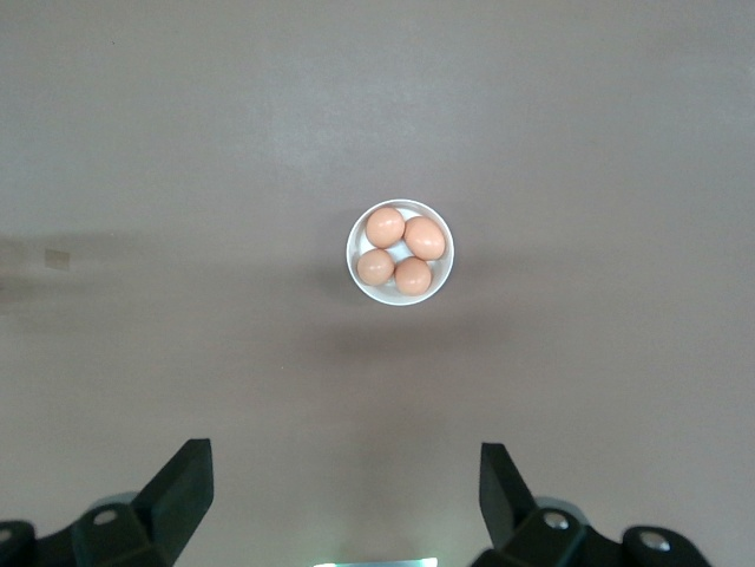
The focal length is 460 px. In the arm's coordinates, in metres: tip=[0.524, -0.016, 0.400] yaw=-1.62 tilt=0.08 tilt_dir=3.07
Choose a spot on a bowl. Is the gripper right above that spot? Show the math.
Bowl: pixel (386, 294)
Where the gripper would land: (368, 277)
Gap right in the image: about 0.020 m
Gap up in the image: about -0.023 m
Image right, in the arm's axes = (cos(yaw), sin(yaw)) = (cos(-1.62), sin(-1.62)) = (-0.049, -0.999)
Image up, in the arm's axes = (-sin(yaw), cos(yaw)) = (0.999, -0.049)
Move = gap right * image right + gap up * image up = 0.020 * (-0.049, -0.999) + (-0.023) * (0.999, -0.049) = (-0.024, -0.019) m
New position = tip + move = (0.524, -0.016) + (-0.024, -0.019) = (0.500, -0.035) m
Distance to move = sqrt((-0.024)^2 + (-0.019)^2) = 0.031 m
Lined up (within 0.02 m)? 0.031 >= 0.02, so no
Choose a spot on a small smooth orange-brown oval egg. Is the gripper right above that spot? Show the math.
Small smooth orange-brown oval egg: pixel (383, 230)
Where the gripper would land: (368, 277)
Gap right in the image: about 0.018 m
Gap up in the image: about 0.050 m
Image right, in the arm's axes = (cos(yaw), sin(yaw)) = (cos(-1.62), sin(-1.62)) = (-0.049, -0.999)
Image up, in the arm's axes = (-sin(yaw), cos(yaw)) = (0.999, -0.049)
Move = gap right * image right + gap up * image up = 0.018 * (-0.049, -0.999) + 0.050 * (0.999, -0.049) = (0.049, -0.020) m
New position = tip + move = (0.524, -0.016) + (0.049, -0.020) = (0.573, -0.036) m
Distance to move = sqrt(0.049^2 + (-0.020)^2) = 0.053 m
Lined up (within 0.02 m)? 0.053 >= 0.02, so no
